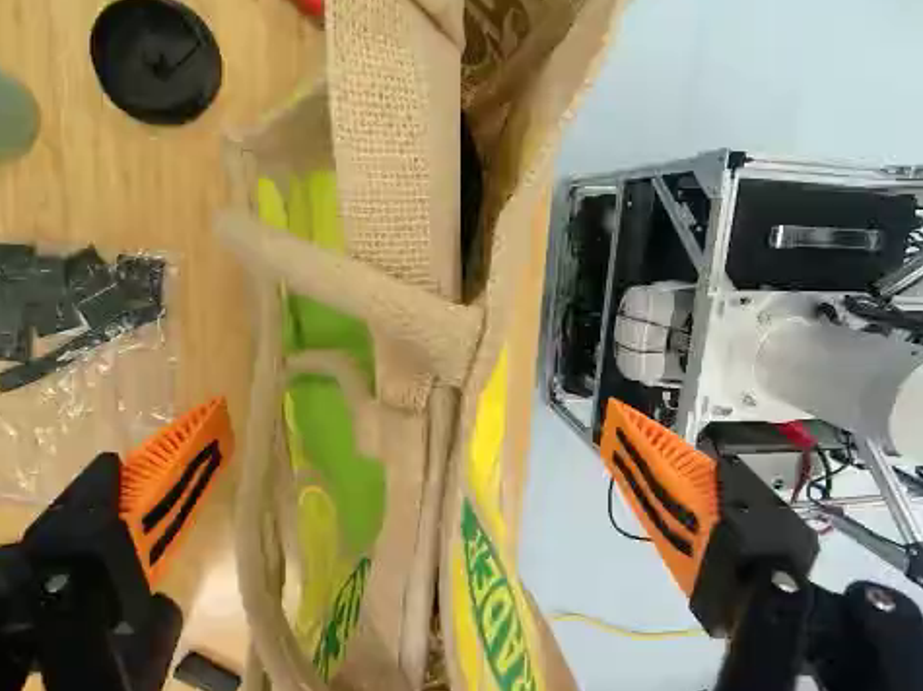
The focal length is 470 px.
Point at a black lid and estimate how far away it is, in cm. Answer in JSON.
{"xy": [156, 59], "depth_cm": 34.3}
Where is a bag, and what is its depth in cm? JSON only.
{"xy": [397, 200], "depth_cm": 11.7}
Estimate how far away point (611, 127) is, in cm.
109.5
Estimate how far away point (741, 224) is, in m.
0.650
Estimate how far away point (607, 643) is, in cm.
140.5
